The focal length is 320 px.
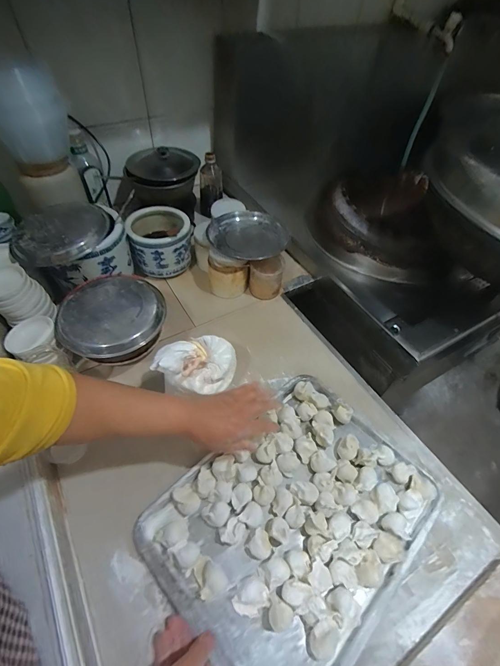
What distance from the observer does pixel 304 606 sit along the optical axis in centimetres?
42.9

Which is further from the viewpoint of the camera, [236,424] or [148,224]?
[148,224]

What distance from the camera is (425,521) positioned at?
51.6 centimetres

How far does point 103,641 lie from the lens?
415 mm

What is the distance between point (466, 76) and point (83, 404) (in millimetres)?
1829

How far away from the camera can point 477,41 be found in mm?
1244

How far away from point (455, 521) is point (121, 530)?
545mm

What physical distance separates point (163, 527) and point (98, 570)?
10.3cm

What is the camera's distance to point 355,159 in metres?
1.410

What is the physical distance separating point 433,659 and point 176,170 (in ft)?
3.669

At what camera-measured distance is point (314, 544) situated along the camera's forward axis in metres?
0.480

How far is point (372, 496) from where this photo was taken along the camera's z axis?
541mm

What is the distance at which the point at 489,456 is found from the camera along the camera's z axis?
1.397m

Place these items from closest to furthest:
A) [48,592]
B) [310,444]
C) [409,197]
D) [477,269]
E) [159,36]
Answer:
[48,592], [310,444], [477,269], [159,36], [409,197]

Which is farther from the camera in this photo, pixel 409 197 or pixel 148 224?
pixel 409 197

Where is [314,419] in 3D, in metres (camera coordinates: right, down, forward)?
(0.123, 0.165, 0.611)

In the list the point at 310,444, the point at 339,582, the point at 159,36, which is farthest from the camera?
the point at 159,36

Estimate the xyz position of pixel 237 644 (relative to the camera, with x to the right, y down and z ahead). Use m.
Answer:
(-0.017, 0.413, 0.418)

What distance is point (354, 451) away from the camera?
0.577 metres

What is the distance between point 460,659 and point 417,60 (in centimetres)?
163.3

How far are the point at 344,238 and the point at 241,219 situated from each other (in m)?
0.299

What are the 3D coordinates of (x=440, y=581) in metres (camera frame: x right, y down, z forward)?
(0.289, 0.378, 0.484)

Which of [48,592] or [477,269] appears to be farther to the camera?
[477,269]
